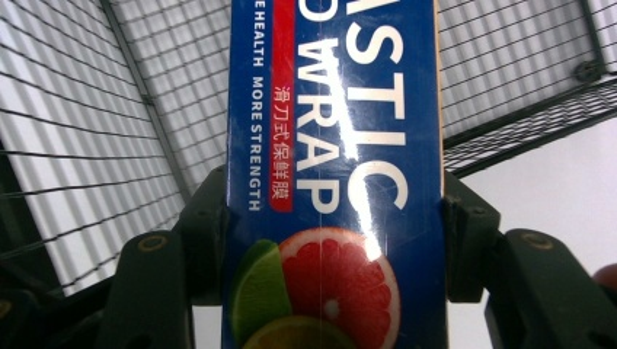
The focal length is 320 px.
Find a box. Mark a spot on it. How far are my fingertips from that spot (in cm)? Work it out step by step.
Where the fingertips would meet: pixel (332, 192), depth: about 11.2 cm
Box: pixel (335, 181), depth: about 8.0 cm
Ahead = object depth - fingertip depth = 8.0 - 11.2 = -3.2 cm
Right of the fingertips: about -0.2 cm
Down from the fingertips: about -0.5 cm
Straight-line distance = sqrt(ahead^2 + right^2 + down^2) = sqrt((-3.2)^2 + (-0.2)^2 + (-0.5)^2) = 3.2 cm
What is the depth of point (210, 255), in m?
0.074
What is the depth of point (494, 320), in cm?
7.0
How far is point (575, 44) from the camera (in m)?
0.233
